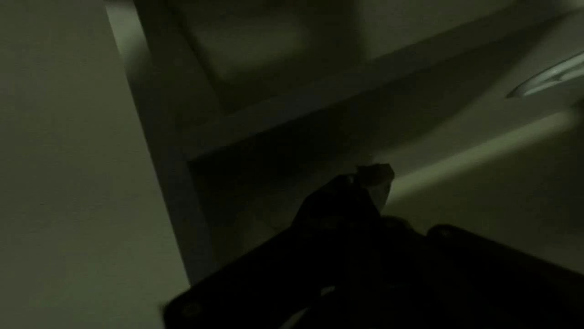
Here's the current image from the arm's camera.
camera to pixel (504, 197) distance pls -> 51 cm
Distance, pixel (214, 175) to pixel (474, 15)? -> 50 cm
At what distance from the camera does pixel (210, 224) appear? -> 15 cm
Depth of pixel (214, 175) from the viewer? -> 17 cm
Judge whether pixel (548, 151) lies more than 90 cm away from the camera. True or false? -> false
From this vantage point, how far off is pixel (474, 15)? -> 49 cm
